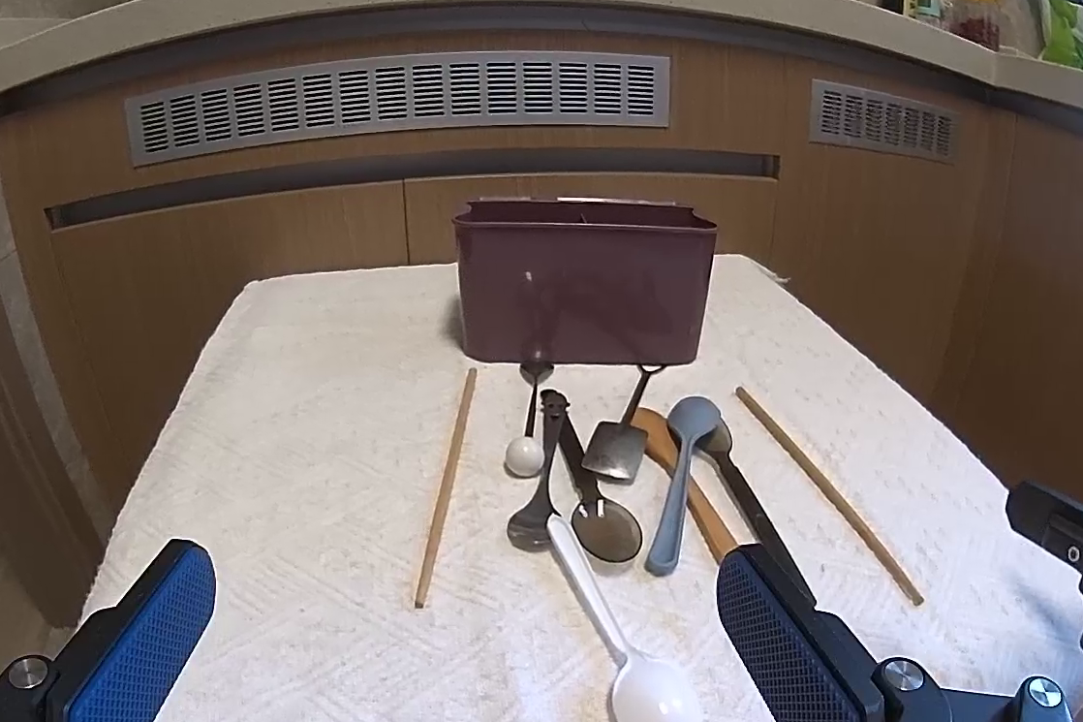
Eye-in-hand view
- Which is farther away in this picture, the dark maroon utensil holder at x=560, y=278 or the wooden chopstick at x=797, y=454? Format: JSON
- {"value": "dark maroon utensil holder"}
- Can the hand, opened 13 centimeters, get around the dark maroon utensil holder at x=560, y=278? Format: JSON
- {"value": false}
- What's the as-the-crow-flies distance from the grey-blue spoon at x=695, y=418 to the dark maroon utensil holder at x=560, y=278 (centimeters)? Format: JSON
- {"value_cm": 13}
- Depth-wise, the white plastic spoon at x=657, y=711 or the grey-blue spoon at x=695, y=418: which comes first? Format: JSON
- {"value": "white plastic spoon"}
